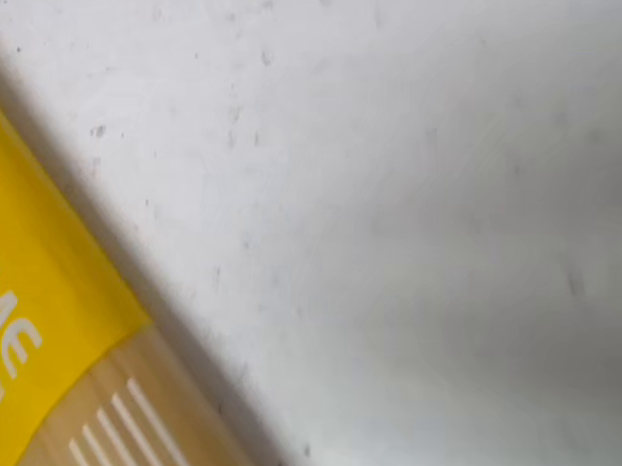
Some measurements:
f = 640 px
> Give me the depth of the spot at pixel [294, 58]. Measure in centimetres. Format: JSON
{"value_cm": 17.0}
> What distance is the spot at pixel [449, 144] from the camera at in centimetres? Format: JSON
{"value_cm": 15.1}
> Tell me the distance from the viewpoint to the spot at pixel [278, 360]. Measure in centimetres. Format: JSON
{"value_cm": 16.7}
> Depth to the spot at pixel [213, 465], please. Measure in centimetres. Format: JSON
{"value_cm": 15.6}
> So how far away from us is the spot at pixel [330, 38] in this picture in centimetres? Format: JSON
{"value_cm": 16.6}
